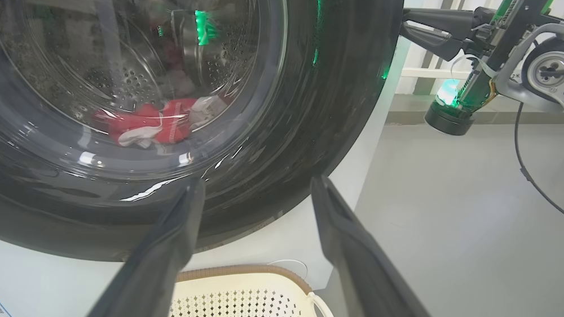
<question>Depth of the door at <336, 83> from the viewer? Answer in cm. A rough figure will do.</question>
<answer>26 cm</answer>
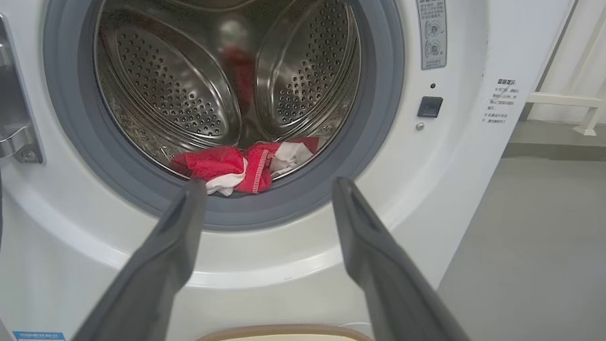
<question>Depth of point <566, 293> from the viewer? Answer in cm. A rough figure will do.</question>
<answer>76 cm</answer>
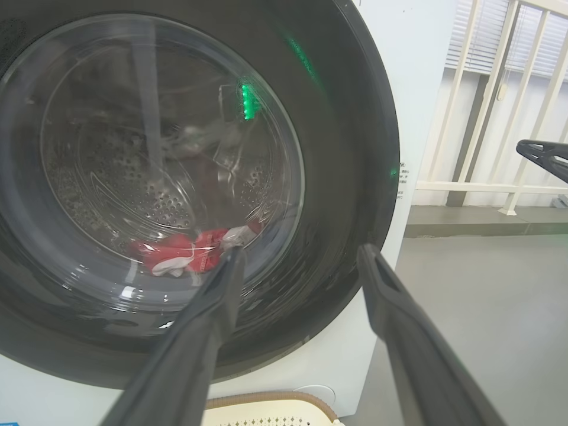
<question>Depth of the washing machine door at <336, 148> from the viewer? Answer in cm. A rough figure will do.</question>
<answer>28 cm</answer>
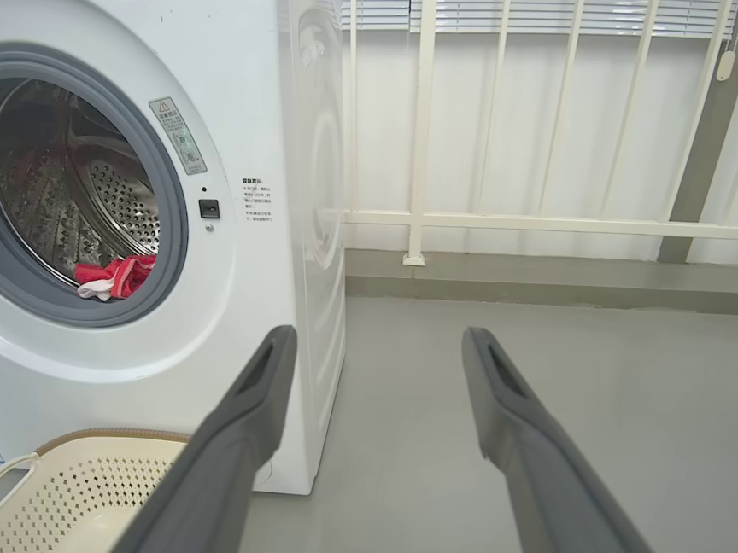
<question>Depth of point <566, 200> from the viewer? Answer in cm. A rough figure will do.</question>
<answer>129 cm</answer>
